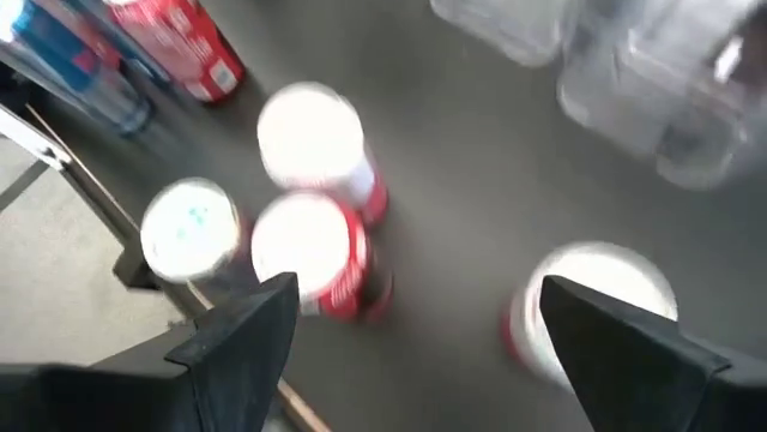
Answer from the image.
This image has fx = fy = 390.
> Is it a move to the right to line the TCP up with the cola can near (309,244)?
no
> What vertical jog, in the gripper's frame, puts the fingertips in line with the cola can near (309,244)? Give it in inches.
down: 1.2in
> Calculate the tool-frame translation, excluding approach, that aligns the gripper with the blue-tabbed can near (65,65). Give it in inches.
left: 11.2in and up: 2.5in
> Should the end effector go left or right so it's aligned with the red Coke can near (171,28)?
left
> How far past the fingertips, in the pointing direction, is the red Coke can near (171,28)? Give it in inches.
10.0in
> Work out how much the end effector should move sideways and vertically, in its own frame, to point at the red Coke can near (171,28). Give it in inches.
left: 7.3in and up: 3.6in
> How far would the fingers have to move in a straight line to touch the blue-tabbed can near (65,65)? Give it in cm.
38.9cm
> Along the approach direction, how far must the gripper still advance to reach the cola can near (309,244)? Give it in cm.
9.8cm
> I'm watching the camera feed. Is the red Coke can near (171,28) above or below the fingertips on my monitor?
above
